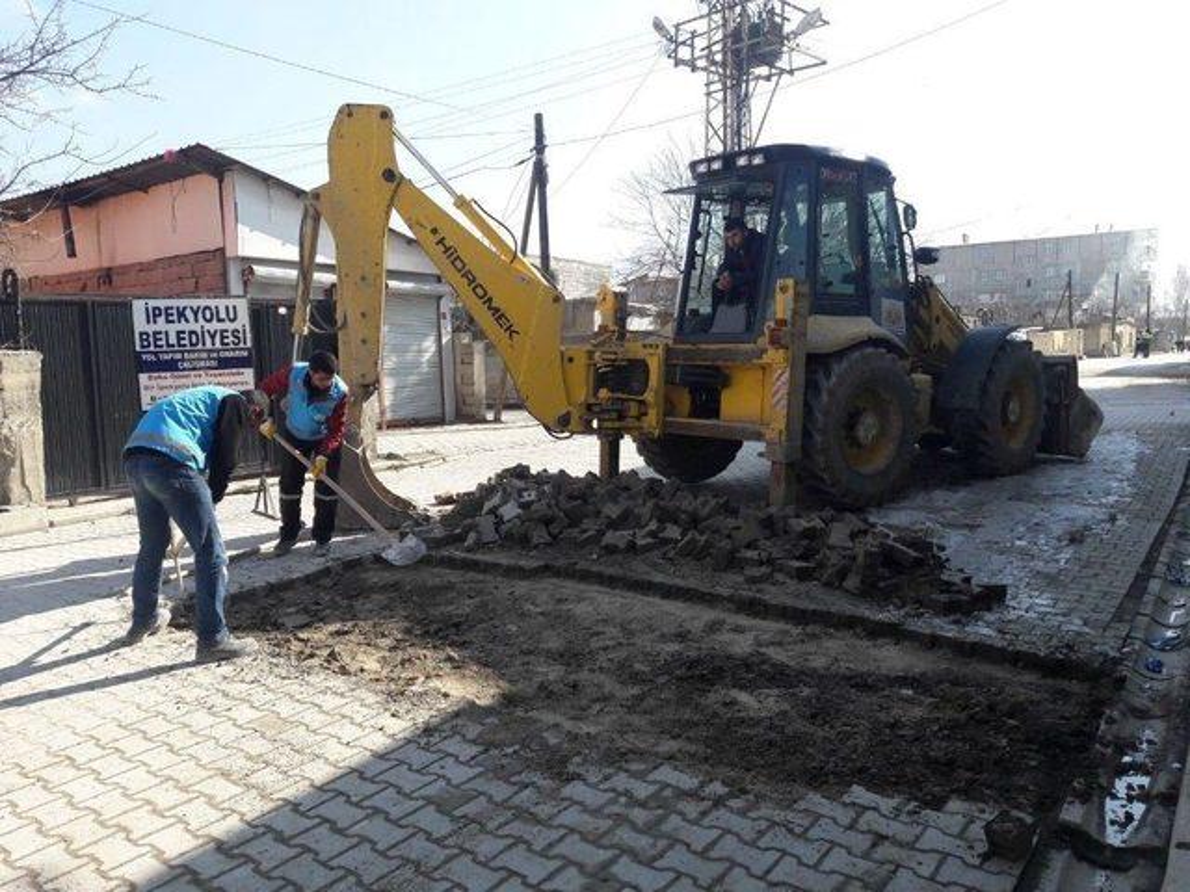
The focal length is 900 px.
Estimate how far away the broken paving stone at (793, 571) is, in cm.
559.0
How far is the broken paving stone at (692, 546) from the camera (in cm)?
609.8
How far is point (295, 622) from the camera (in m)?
5.324
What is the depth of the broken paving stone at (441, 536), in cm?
695.3
